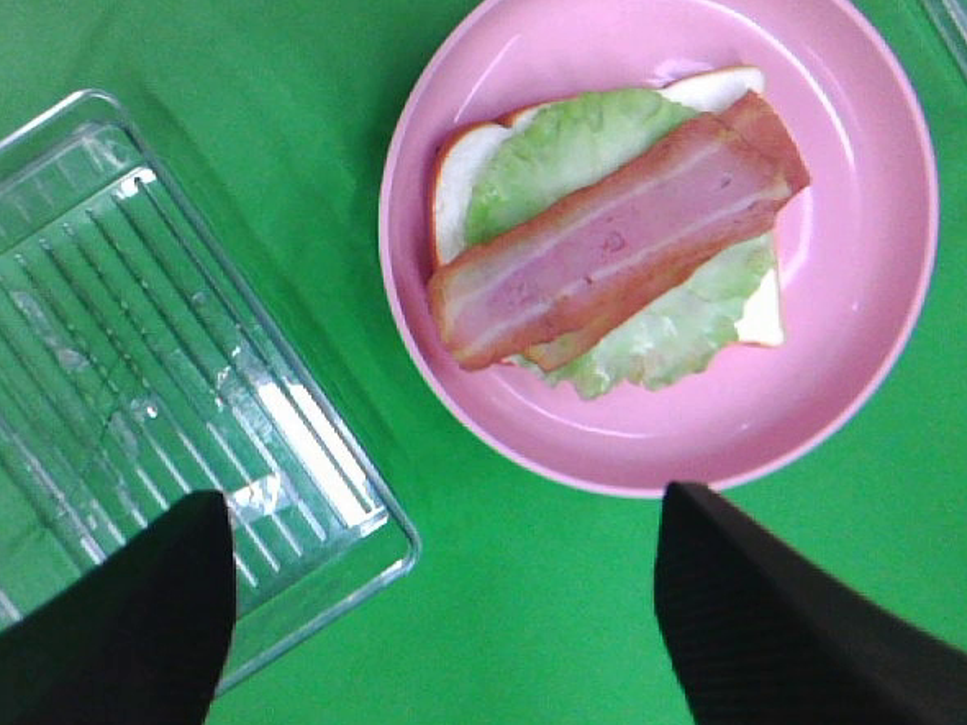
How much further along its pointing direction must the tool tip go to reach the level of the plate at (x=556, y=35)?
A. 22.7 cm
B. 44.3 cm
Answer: A.
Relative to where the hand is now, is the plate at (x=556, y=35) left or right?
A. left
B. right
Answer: B.
